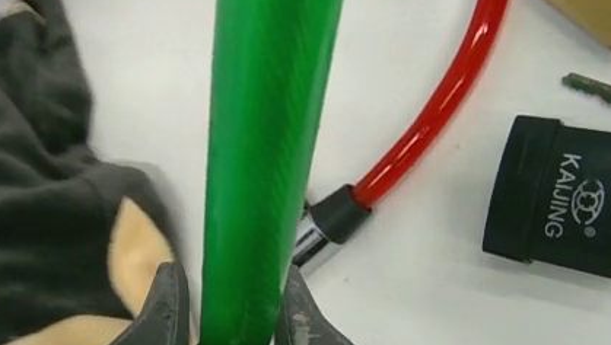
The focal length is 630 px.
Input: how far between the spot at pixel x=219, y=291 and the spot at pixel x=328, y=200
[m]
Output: About 0.223 m.
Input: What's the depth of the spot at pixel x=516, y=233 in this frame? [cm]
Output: About 24.6 cm.
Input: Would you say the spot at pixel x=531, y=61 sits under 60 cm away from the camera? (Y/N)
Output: Y.
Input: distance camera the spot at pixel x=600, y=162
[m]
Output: About 0.236 m.
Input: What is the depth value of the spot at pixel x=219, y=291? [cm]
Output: About 8.6 cm.
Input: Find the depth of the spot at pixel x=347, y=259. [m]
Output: About 0.316 m.
